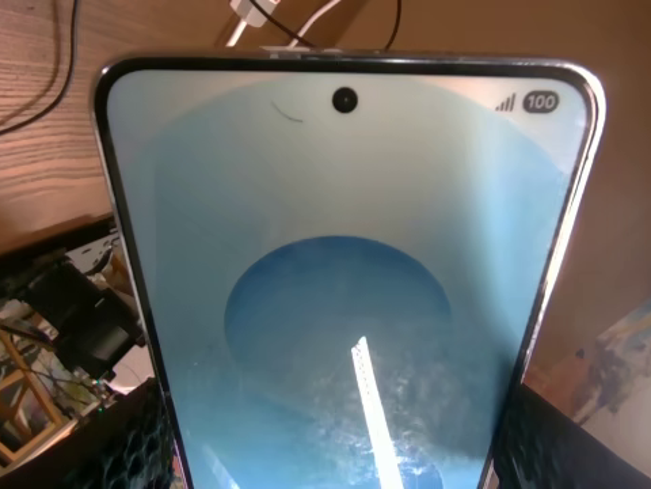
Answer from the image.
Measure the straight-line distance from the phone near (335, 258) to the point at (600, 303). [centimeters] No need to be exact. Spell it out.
Ninety-eight centimetres.
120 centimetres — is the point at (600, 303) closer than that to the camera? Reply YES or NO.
YES.
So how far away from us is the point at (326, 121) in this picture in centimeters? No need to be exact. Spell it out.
Six centimetres.
